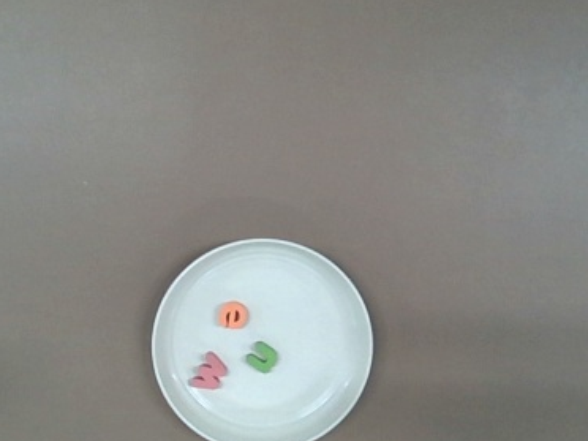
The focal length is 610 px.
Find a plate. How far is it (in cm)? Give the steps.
Pixel: (302, 302)
Opposite edges: (152, 346), (372, 346)
Span in pixels = 372 - 152 = 220 px
Actual span ≈ 19.8 cm
Depth = focal length × actual span / span in pixels = 610 × 19.8 / 220 = 54.9 cm
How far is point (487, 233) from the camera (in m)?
0.564
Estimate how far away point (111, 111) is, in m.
0.545
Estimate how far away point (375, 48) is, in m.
0.542
